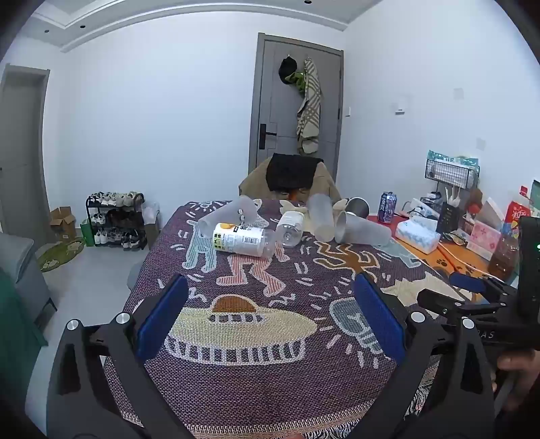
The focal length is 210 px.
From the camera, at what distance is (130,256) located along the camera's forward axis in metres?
1.586

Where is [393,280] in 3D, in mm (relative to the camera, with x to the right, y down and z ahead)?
(264, 137, 372)

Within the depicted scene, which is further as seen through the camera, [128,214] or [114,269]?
[128,214]

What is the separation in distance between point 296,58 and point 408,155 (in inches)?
54.17

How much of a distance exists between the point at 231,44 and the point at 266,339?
7.021 ft

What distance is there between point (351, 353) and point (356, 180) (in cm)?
169.8

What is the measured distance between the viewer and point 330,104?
1781mm

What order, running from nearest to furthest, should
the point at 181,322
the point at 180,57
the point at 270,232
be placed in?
1. the point at 181,322
2. the point at 270,232
3. the point at 180,57

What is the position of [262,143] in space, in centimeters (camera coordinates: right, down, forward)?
(-6.6, -66.4, 181.8)

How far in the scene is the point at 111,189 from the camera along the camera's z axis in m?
1.648

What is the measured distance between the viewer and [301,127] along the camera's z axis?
172.4 cm

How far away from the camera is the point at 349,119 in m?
1.720

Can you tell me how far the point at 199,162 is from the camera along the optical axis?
177.2cm

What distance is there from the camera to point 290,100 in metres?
1.709

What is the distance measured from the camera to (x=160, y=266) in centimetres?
35.5

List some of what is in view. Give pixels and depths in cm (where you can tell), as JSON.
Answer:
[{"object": "chair", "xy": [290, 175], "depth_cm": 118.2}, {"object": "frosted cup", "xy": [363, 229], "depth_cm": 50.4}, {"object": "patterned tablecloth", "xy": [257, 297], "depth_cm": 32.8}, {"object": "small clear bottle", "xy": [290, 226]}, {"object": "labelled clear bottle", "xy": [241, 239]}]

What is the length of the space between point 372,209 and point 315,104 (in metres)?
1.034

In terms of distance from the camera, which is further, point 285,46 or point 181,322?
point 285,46
